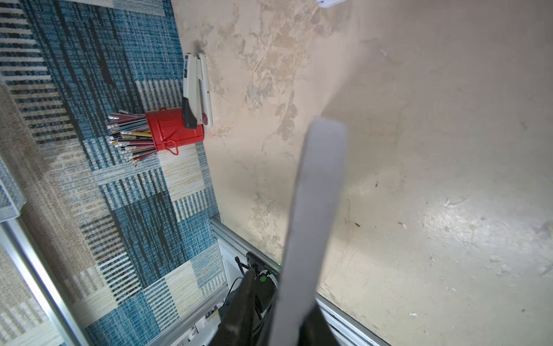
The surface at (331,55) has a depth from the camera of 22.8 centimetres.
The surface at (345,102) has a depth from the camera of 23.3 centimetres.
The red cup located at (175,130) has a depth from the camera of 48.3 centimetres.
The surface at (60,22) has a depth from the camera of 39.0 centimetres.
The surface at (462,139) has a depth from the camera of 17.0 centimetres.
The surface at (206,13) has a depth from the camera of 36.8 centimetres.
